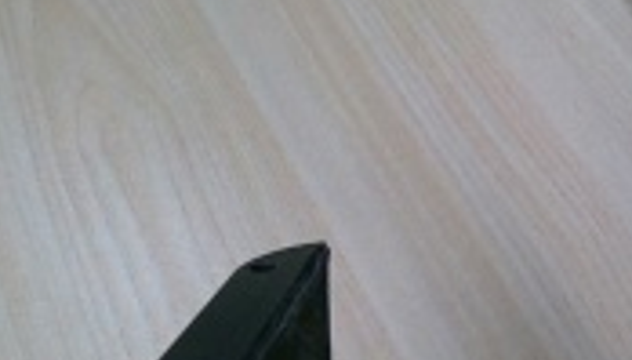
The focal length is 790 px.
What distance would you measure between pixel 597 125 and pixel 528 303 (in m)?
0.046

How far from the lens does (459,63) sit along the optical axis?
19.6cm

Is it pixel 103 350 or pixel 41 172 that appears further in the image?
pixel 41 172

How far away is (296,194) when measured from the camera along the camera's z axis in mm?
195

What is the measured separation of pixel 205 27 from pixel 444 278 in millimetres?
97

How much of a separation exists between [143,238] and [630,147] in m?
0.119

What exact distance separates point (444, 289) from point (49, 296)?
97mm

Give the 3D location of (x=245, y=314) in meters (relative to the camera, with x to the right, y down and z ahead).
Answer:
(-0.007, 0.014, 0.086)

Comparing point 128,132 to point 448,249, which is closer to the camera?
point 448,249

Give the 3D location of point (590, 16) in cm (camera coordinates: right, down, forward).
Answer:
(6.8, -4.1, 19.0)

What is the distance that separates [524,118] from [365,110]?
4.0cm

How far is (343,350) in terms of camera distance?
6.94 inches

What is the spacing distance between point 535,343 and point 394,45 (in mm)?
85

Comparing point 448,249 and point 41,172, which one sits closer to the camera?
point 448,249

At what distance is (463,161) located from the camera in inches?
7.29

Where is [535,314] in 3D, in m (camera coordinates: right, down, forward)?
(0.048, 0.029, 0.166)

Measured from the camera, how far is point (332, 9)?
8.42 inches

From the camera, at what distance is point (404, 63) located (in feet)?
0.659

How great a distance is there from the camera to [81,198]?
0.700 feet

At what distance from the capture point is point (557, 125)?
182mm

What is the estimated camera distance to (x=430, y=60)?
0.199m
